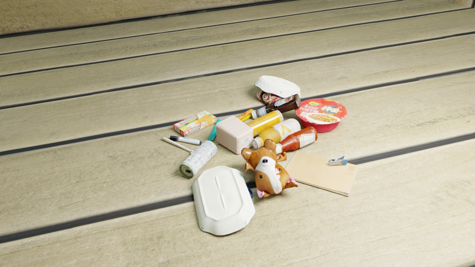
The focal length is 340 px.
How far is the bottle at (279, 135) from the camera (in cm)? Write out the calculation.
Edges: (252, 145), (299, 122)
Actual span parallel to the image plane ~ 18.5 cm
Apparent span = sqrt((299 - 252)**2 + (145 - 122)**2) = 52 px
Distance from the camera = focal length * actual span / apparent span = 340 * 18.5 / 52 = 121.0 cm
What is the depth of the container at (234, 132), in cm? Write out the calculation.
Edges: (217, 123), (250, 146)
Actual span parallel to the image plane ~ 14.2 cm
Apparent span = sqrt((250 - 217)**2 + (146 - 123)**2) = 40 px
Distance from the camera = focal length * actual span / apparent span = 340 * 14.2 / 40 = 120.7 cm
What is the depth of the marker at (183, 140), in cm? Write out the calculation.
Edges: (169, 137), (201, 143)
Actual span parallel to the image plane ~ 12.1 cm
Apparent span = sqrt((201 - 169)**2 + (143 - 137)**2) = 33 px
Distance from the camera = focal length * actual span / apparent span = 340 * 12.1 / 33 = 124.7 cm
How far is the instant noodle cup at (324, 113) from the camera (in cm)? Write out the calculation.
Edges: (295, 112), (347, 112)
Actual span parallel to the image plane ~ 19.8 cm
Apparent span = 347 - 295 = 52 px
Distance from the camera = focal length * actual span / apparent span = 340 * 19.8 / 52 = 129.5 cm
